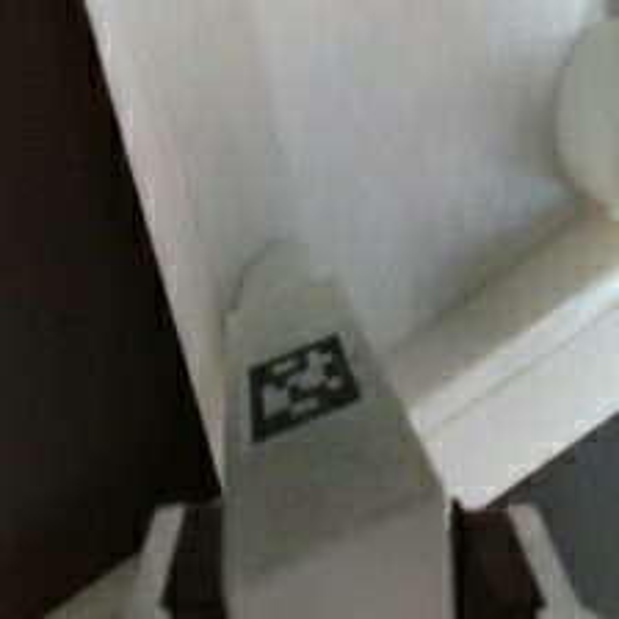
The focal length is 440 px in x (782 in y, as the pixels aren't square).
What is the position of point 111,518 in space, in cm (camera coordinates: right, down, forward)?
(-7.0, 4.2, 15.2)

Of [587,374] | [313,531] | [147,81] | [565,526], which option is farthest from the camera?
[565,526]

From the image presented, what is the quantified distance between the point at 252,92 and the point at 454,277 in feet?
0.253

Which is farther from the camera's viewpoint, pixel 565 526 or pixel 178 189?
pixel 565 526

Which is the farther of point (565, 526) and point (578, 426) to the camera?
point (565, 526)

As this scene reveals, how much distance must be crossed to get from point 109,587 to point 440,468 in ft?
0.372

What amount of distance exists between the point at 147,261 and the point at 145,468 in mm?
41

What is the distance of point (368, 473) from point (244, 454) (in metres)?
0.021

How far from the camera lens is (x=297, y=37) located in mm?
133

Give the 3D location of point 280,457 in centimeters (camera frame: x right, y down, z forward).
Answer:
(-0.6, 1.5, 7.4)

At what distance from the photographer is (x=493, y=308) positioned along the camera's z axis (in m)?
0.146

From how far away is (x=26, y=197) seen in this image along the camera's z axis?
5.16 inches

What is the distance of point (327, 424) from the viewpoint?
75 mm

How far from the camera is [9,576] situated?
150 millimetres

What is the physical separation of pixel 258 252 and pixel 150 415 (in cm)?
4.8

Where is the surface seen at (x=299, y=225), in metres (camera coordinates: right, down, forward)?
(-0.005, -0.015, 0.142)

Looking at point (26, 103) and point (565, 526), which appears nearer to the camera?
point (26, 103)

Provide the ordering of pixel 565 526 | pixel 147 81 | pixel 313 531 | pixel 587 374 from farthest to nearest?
1. pixel 565 526
2. pixel 587 374
3. pixel 147 81
4. pixel 313 531

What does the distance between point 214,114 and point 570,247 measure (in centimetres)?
12.0

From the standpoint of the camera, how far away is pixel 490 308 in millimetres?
146

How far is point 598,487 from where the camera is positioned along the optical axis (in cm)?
17.9

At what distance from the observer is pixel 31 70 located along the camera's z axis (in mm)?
126

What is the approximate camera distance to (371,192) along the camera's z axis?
14.4 centimetres
